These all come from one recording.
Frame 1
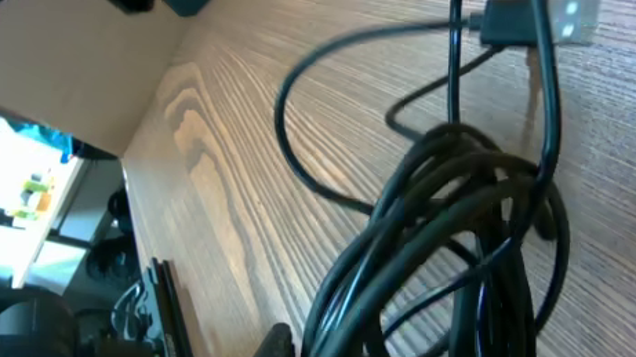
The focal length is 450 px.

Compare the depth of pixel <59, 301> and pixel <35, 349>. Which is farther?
pixel <59, 301>
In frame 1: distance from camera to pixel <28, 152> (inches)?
83
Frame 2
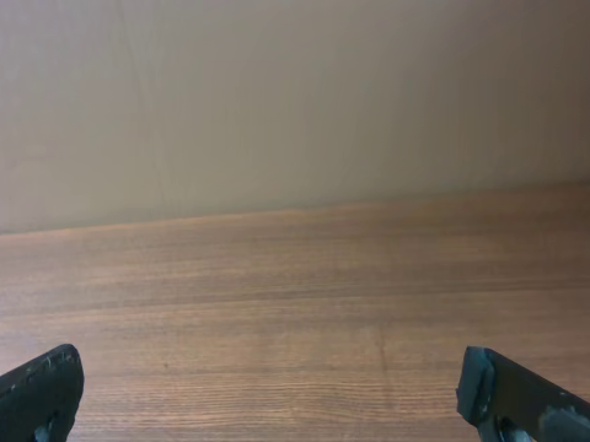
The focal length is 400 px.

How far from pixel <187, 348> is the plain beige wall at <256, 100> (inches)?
14
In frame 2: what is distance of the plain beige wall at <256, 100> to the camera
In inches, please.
23
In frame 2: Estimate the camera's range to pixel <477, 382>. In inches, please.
4
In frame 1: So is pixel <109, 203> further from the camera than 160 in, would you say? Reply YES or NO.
NO
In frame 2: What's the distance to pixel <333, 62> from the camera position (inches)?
22
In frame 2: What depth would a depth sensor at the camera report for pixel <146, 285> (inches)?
18
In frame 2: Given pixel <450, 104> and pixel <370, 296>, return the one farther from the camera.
pixel <450, 104>
